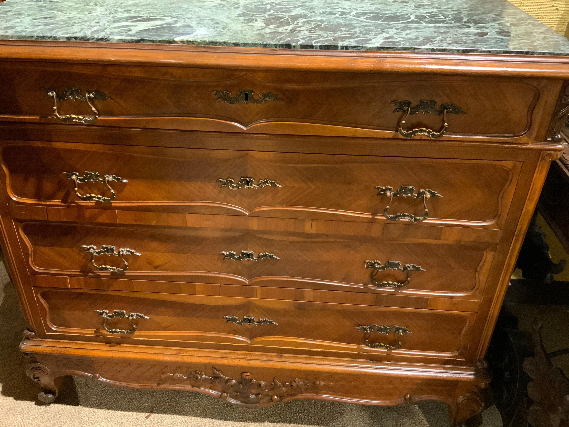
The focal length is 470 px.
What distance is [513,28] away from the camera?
3.53 feet

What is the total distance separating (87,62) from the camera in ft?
3.12

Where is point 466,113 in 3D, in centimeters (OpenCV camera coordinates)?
(38, -21, 98)

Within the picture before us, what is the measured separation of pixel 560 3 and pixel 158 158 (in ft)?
4.27

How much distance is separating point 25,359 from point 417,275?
1.39 meters

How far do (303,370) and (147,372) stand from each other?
1.58ft

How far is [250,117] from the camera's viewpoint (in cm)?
102

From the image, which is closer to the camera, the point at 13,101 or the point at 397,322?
the point at 13,101

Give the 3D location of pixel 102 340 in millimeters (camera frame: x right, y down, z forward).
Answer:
(-543, 379, 1385)

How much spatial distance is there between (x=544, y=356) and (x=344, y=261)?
1.83 feet

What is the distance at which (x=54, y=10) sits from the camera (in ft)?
3.74

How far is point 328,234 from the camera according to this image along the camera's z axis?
1.17 m

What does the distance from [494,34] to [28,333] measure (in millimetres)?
1476

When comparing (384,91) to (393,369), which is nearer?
(384,91)

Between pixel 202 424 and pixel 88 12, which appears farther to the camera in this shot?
pixel 202 424

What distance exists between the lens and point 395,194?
109 centimetres

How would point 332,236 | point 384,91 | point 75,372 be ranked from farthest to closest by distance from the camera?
point 75,372 → point 332,236 → point 384,91

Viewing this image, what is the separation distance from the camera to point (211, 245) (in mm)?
1221

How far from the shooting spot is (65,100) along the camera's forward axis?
1021 mm

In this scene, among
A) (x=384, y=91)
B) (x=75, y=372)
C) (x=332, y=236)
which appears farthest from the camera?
(x=75, y=372)

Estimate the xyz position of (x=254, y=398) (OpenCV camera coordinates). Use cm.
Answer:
(-9, 56, 143)

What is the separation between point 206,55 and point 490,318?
3.21 ft

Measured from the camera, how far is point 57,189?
45.2 inches
